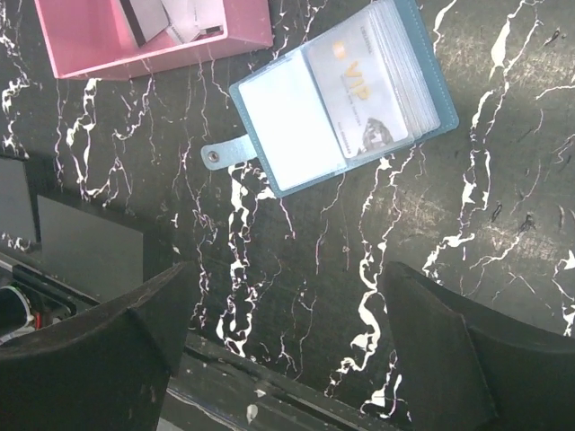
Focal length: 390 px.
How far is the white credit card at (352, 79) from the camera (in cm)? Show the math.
Physical size: about 9.0 cm
Edge pixels: (335, 28), (376, 149)
Apparent size = sqrt((376 - 335)^2 + (149 - 28)^2) = 128 px
Distance = focal length * physical size / apparent size = 390 * 9.0 / 128 = 27.4 cm
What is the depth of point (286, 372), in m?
0.409
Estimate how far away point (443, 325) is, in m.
0.090
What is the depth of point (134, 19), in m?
0.351
